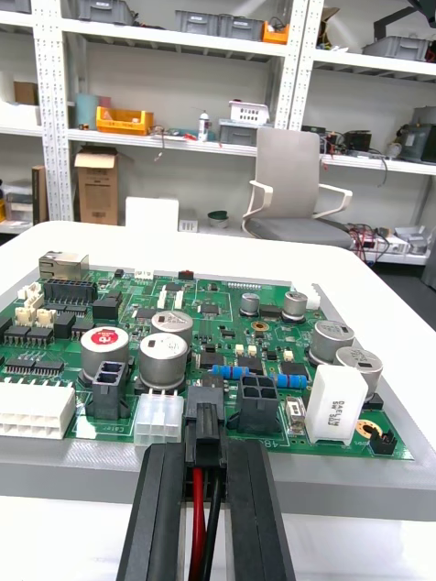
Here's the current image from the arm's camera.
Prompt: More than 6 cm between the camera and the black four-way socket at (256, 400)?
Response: Yes.

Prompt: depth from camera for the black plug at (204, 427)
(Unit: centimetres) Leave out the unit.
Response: 10.8

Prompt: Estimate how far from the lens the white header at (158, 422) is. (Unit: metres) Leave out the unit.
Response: 0.115

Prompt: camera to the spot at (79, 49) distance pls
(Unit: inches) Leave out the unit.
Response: 93.8

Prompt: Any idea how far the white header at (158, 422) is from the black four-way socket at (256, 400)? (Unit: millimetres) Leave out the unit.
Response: 33

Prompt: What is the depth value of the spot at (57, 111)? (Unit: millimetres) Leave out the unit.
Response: 2138

